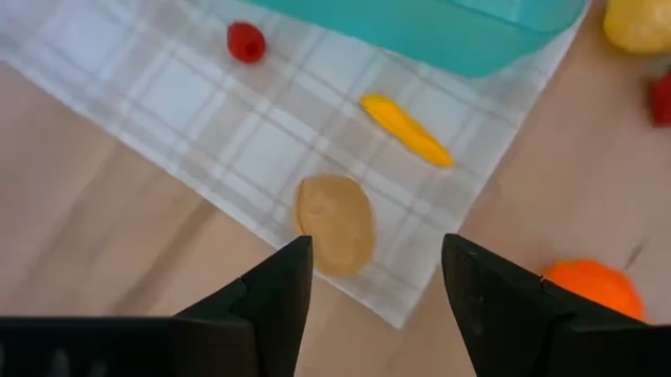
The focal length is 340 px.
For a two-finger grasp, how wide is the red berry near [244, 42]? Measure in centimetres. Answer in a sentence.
The red berry near [244, 42] is roughly 2.3 cm across.
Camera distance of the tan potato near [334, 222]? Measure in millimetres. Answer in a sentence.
In this image, the depth of the tan potato near [334, 222] is roughly 177 mm.
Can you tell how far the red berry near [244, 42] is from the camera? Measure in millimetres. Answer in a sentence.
Measured from the camera, the red berry near [244, 42] is 204 mm away.
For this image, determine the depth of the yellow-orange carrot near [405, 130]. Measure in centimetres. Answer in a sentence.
The estimated depth of the yellow-orange carrot near [405, 130] from the camera is 20.4 cm.
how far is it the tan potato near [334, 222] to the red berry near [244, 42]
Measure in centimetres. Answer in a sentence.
The Euclidean distance from the tan potato near [334, 222] to the red berry near [244, 42] measures 12.3 cm.
